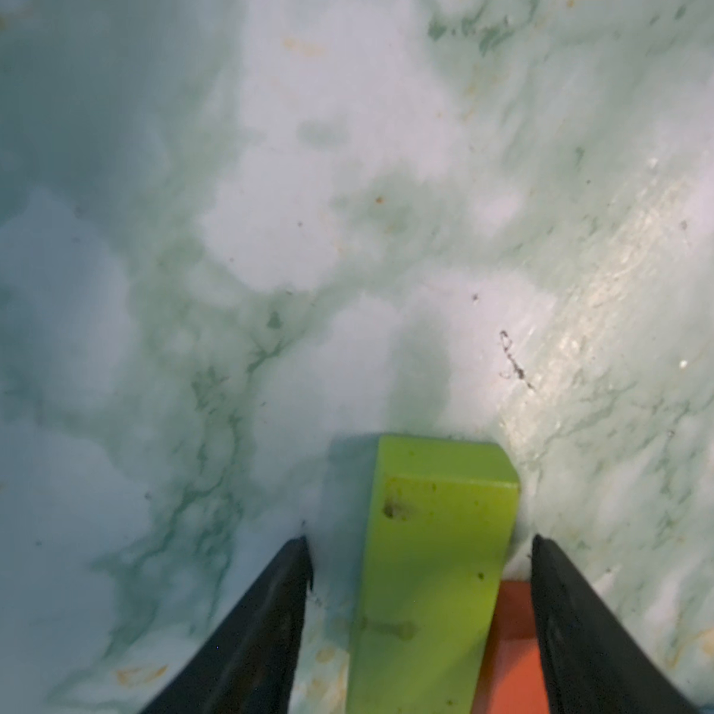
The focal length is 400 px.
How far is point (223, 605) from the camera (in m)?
0.10
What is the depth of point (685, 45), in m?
0.08
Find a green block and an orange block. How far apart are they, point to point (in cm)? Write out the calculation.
Green block: pixel (444, 494), depth ≈ 7.8 cm
Orange block: pixel (511, 682), depth ≈ 9.2 cm
Offset across the image ≈ 4.9 cm
Depth offset = 9.2 - 7.8 = 1.4 cm
Distance = sqrt(offset across the image^2 + depth offset^2) = sqrt(4.9^2 + 1.4^2) = 5.1 cm
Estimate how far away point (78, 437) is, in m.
0.08
